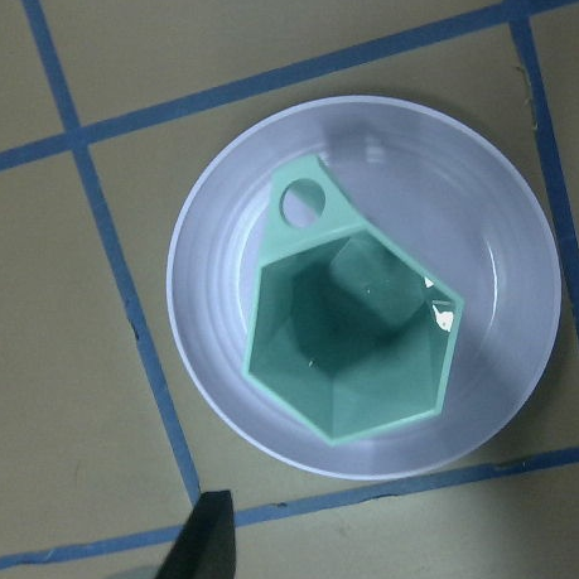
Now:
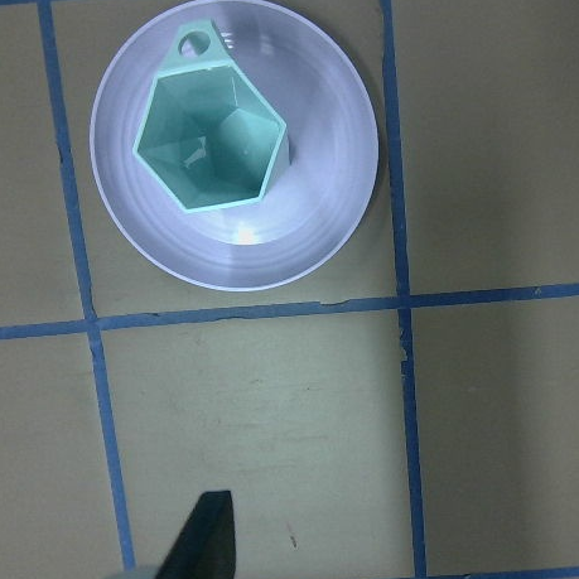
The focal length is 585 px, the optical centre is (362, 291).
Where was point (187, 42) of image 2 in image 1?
[286, 193]
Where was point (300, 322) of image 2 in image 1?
[470, 491]
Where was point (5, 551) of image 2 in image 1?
out of view
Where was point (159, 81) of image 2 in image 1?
[266, 267]
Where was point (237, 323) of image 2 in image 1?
[387, 502]
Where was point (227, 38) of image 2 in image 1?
[322, 153]
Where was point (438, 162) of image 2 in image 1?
out of view
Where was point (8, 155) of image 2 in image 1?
[72, 341]
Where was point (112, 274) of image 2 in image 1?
[222, 463]
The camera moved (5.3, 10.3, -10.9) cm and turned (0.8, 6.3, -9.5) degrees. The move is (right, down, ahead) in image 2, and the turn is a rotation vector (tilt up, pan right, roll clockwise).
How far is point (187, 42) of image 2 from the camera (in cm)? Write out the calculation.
Same point in image 1: (286, 193)
Lens distortion: small
Without the rotation = (286, 193) rotated by (-0.8, -6.3, 9.5) degrees = (237, 183)
Shift in y = 183 − 42 = 141 px
Pixels from centre = 183 − 291 = -108 px
Depth = (focal length × move down − pixels from centre × move ahead) / shift = (585 × 10.3 − (-108) × (-10.9)) / 141 = (6025.5 − 1177.2) / 141 = 4848.3 / 141 = 34.4 cm
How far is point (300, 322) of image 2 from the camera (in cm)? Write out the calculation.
Same point in image 1: (470, 491)
Lens distortion: small
Without the rotation = (470, 491) rotated by (-0.8, -6.3, 9.5) degrees = (370, 508)
Shift in y = 508 − 322 = 186 px
Pixels from centre = 508 − 291 = 217 px
Depth = (focal length × move down − pixels from centre × move ahead) / shift = (585 × 10.3 − 217 × (-10.9)) / 186 = (6025.5 − (-2365.3)) / 186 = 8390.8 / 186 = 45.1 cm
